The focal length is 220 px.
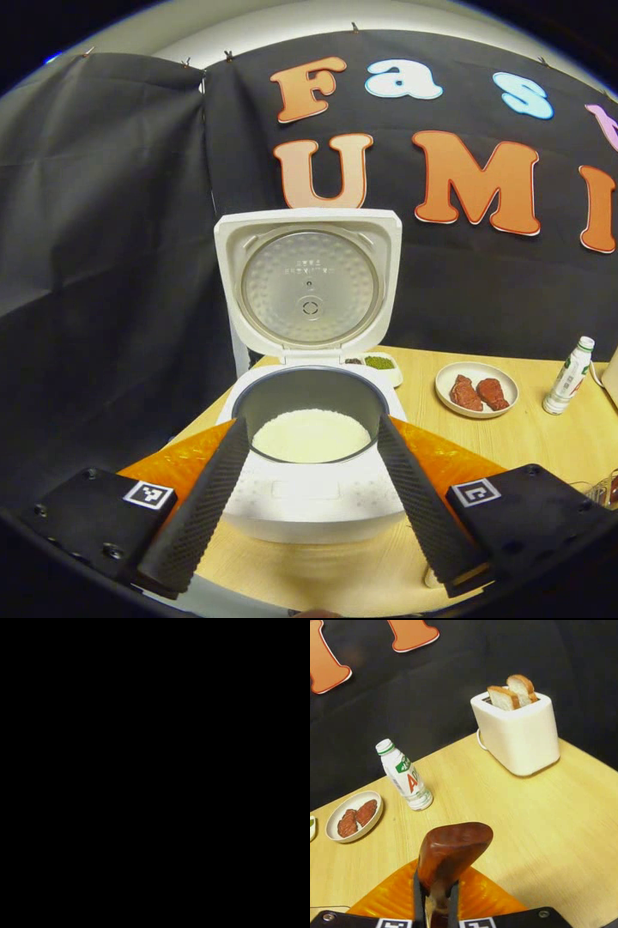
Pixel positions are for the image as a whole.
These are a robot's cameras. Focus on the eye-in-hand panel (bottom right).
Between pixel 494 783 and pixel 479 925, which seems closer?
pixel 479 925

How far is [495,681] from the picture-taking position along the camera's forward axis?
707 millimetres

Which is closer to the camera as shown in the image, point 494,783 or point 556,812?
point 556,812

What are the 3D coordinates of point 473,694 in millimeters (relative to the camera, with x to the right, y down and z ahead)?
(40, -316, 718)

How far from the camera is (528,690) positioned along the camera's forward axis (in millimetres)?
363

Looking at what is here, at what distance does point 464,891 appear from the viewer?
0.331 feet

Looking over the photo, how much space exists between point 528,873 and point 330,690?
0.764 m

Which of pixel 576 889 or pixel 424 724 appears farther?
pixel 424 724

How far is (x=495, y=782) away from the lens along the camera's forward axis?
1.537 ft

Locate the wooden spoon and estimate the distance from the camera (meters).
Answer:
[445, 854], 0.085 meters

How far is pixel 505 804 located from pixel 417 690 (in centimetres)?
51.0

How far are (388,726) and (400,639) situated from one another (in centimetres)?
34.7

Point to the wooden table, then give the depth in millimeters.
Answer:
[573, 828], 299 millimeters

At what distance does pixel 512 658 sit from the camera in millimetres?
662

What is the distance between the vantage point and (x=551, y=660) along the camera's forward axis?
26.97 inches

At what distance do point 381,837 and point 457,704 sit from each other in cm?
54.7

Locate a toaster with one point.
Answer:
[516,729]

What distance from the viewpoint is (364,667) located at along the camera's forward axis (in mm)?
564

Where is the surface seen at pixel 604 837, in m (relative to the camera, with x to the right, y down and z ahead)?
(0.211, 0.105, 0.260)

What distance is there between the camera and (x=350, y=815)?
54.4cm
